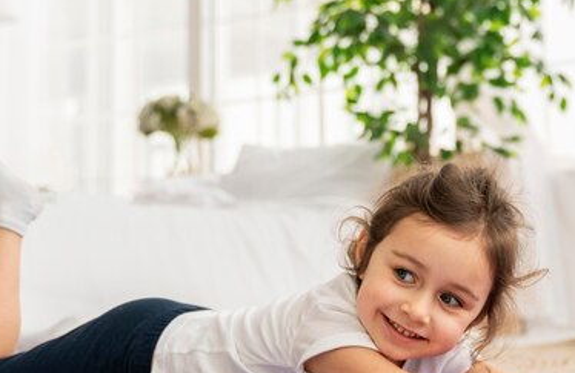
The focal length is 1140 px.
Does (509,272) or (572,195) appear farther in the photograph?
(572,195)

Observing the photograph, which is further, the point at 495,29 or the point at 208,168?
the point at 208,168

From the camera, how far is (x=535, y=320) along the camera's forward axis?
4.20m

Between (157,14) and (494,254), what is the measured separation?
14.7ft

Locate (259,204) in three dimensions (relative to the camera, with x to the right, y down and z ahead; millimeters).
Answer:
(-92, 60, 3697)

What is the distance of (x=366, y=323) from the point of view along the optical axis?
140 cm

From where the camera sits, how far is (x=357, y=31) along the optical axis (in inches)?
154

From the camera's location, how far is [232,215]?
3305 mm

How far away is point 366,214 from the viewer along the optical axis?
5.14 feet

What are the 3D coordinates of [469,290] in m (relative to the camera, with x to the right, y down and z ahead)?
(0.22, 0.13, 1.38)

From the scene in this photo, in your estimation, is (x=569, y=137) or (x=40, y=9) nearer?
(x=569, y=137)

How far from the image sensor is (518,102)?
4445 millimetres

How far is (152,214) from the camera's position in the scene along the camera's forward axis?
122 inches

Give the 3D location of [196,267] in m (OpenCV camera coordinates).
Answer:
(-0.25, 0.23, 3.15)

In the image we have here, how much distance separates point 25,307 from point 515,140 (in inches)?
74.7

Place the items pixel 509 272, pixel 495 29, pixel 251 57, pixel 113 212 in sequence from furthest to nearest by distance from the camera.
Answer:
pixel 251 57 → pixel 495 29 → pixel 113 212 → pixel 509 272

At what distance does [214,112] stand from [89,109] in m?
1.36

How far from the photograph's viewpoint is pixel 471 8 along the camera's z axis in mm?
3836

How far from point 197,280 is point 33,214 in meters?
1.27

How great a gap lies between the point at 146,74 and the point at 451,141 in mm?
1847

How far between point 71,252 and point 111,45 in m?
2.95

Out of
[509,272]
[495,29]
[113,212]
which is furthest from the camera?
[495,29]

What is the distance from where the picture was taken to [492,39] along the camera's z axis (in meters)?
3.85
